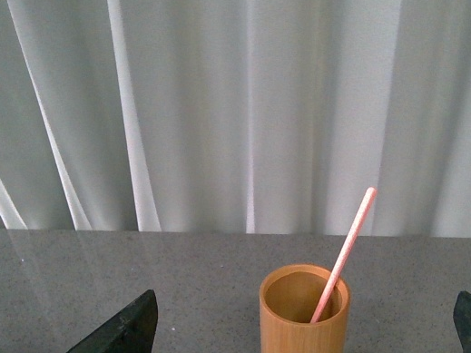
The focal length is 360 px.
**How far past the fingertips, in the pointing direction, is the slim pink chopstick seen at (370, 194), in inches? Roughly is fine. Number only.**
8

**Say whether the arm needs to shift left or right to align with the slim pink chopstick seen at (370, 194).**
right

